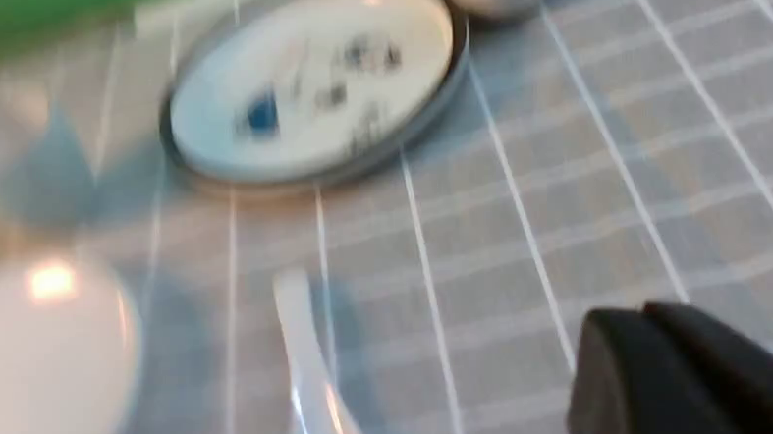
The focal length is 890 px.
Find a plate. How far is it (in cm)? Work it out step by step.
Location: (306, 88)
Edges: (165, 145), (466, 28)
Size in pixels = √((466 − 165)² + (145 − 28)²) = 323 px
True size ≈ 18.4 cm
Depth = focal length × true size ÷ size in pixels = 890 × 18.4 ÷ 323 = 50.7 cm
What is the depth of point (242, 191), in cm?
49.3
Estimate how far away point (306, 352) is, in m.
0.388
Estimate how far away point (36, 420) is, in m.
0.415
